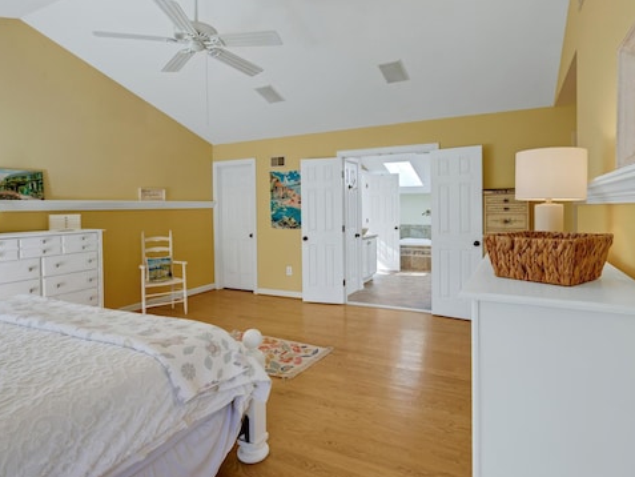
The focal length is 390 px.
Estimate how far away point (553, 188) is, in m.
1.424
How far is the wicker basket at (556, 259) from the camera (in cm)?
101.1
